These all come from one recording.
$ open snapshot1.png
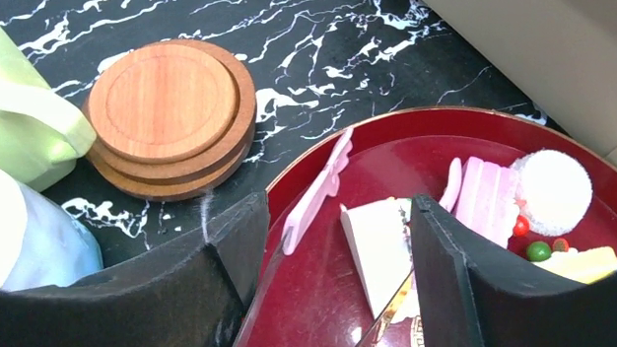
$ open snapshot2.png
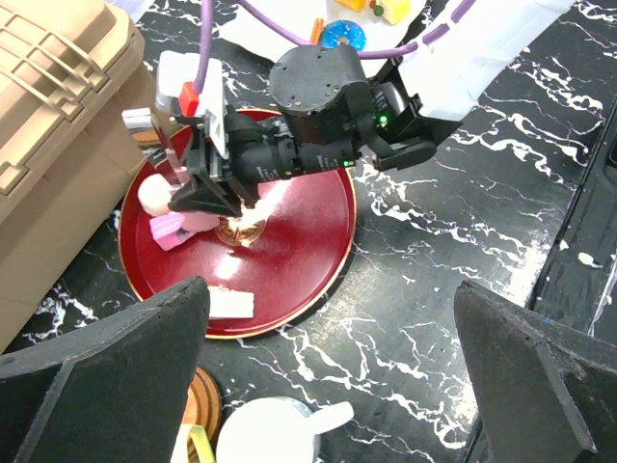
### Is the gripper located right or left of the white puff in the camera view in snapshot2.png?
Right.

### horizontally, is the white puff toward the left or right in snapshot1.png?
Right.

